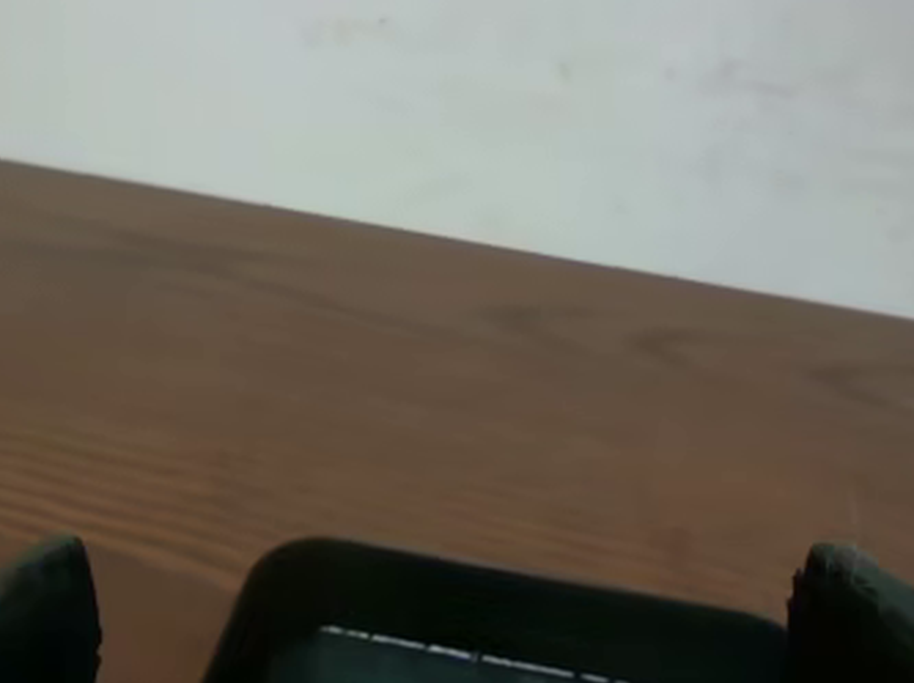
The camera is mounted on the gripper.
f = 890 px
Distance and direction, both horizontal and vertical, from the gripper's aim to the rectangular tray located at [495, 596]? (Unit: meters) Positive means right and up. [0.017, -0.161]
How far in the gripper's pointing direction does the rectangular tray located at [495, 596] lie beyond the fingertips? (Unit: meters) 0.153
